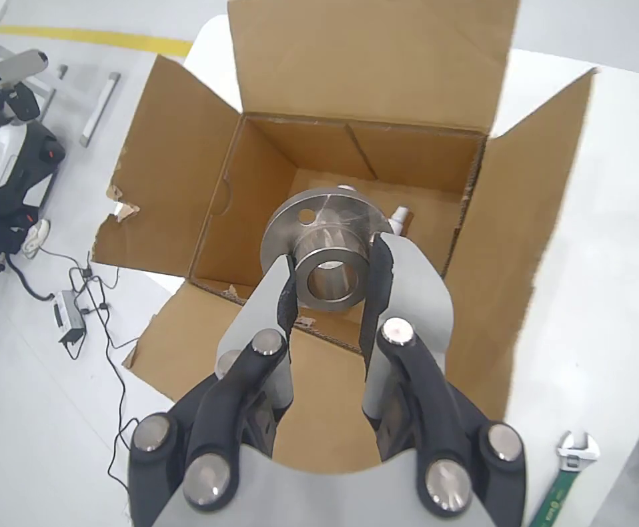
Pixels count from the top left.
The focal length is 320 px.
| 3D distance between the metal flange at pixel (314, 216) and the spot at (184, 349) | 29.5 cm |
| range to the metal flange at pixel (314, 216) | 13.2 cm |
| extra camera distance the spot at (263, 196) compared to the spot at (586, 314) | 13.6 cm |
